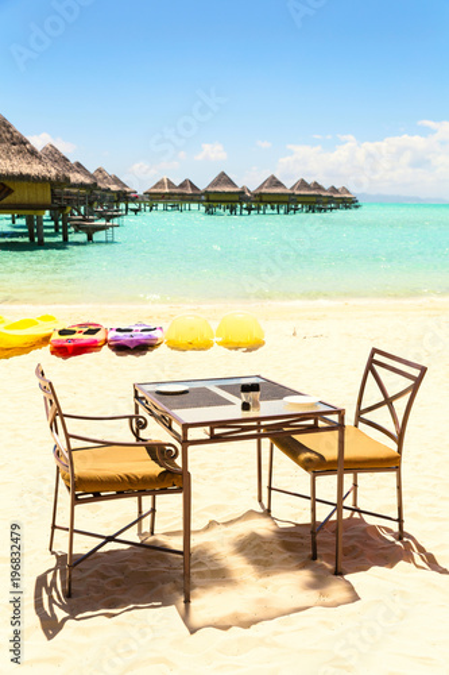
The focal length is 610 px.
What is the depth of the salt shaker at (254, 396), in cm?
287.5
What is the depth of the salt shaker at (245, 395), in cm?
285.2
